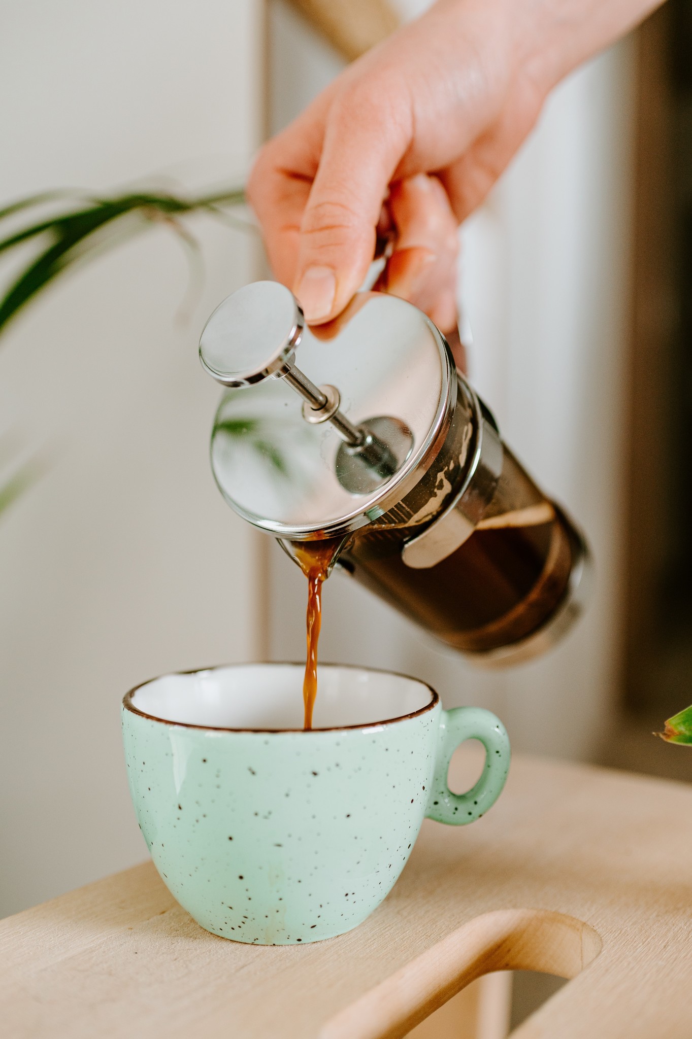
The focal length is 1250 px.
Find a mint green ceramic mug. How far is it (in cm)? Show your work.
Position in the image: (294, 792)
Endpoints: (135, 807), (506, 764)
Size in the image = sqrt((506 - 135)^2 + (807 - 764)^2) = 373 px
Actual size ≈ 10.9 cm
Depth = focal length * actual size / size in the image = 1250 * 10.9 / 373 = 36.5 cm
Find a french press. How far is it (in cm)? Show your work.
Position in the image: (390, 469)
Endpoints: (215, 310), (564, 631)
Size in the image = sqrt((564 - 215)^2 + (631 - 310)^2) = 474 px
Actual size ≈ 15.0 cm
Depth = focal length * actual size / size in the image = 1250 * 15.0 / 474 = 39.6 cm
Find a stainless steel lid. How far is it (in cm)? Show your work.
Position in the image: (337, 415)
Endpoints: (214, 475), (442, 338)
Size in the image = sqrt((442 - 214)^2 + (475 - 338)^2) = 266 px
Actual size ≈ 8.2 cm
Depth = focal length * actual size / size in the image = 1250 * 8.2 / 266 = 38.5 cm
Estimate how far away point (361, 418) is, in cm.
38.4
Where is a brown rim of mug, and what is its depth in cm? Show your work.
Position in the image: (278, 731)
Endpoints: (123, 703), (437, 700)
Size in the image = sqrt((437 - 123)^2 + (703 - 700)^2) = 314 px
Actual size ≈ 9.0 cm
Depth = focal length * actual size / size in the image = 1250 * 9.0 / 314 = 35.8 cm
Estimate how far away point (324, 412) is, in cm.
38.5
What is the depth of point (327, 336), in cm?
40.9
